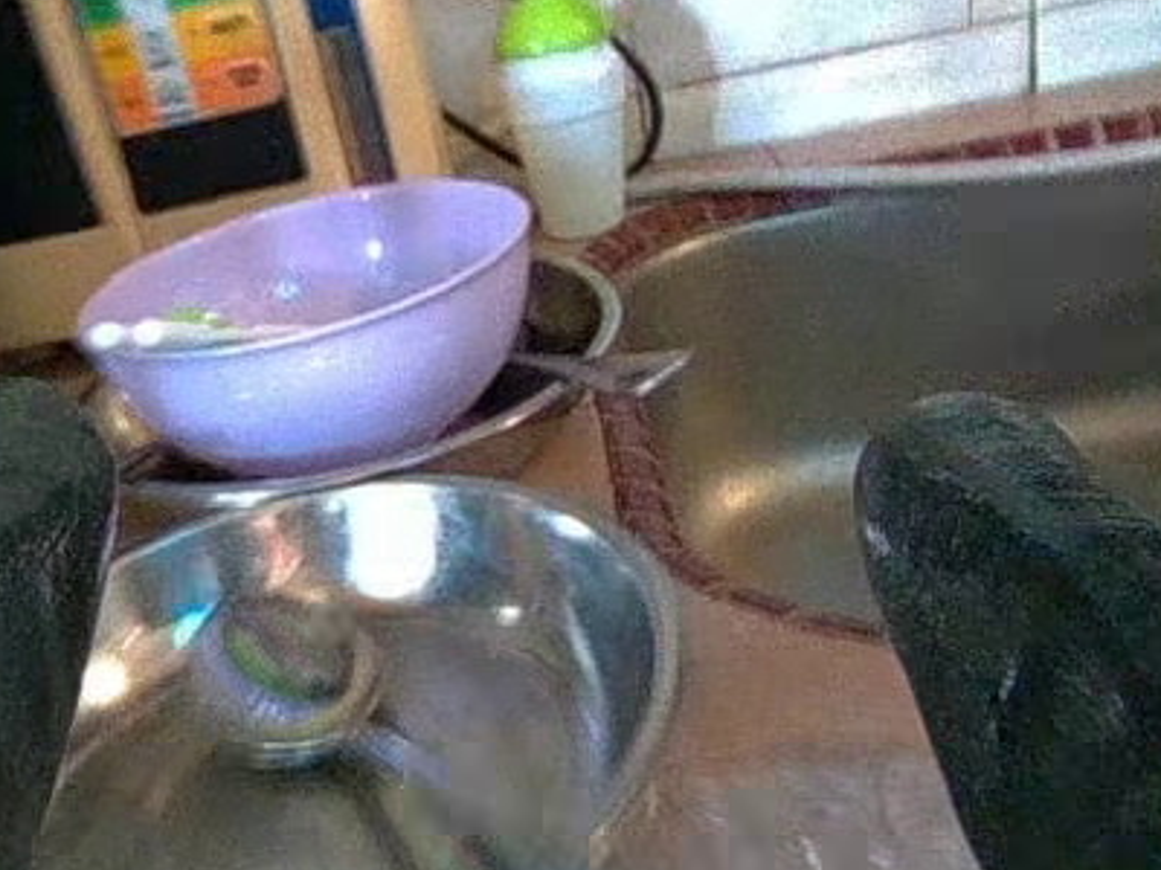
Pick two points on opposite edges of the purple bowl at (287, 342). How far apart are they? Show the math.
Physical size: about 12.2 cm
Opposite edges: (117, 385), (528, 282)
Size in pixels = sqrt((528 - 117)^2 + (385 - 282)^2) = 424 px
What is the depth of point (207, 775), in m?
0.25
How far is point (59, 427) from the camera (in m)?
0.10
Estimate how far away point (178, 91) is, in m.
0.44
